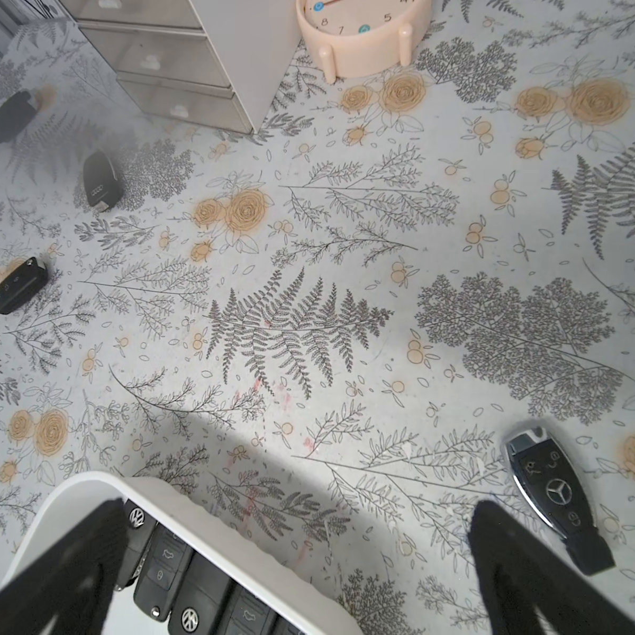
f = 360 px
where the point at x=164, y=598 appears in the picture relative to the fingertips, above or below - Below.
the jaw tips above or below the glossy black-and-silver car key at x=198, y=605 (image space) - Above.
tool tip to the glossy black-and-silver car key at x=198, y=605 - 20.7 cm.
